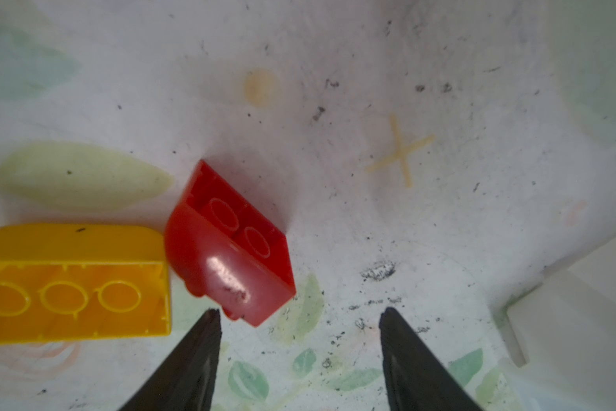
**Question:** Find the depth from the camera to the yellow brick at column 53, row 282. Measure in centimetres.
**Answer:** 8.3 cm

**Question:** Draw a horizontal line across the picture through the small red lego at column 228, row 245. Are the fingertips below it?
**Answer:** yes

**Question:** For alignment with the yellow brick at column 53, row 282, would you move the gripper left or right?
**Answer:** left

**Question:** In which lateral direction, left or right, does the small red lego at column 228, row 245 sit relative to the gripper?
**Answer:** left

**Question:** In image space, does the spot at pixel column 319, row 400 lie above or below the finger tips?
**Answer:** below

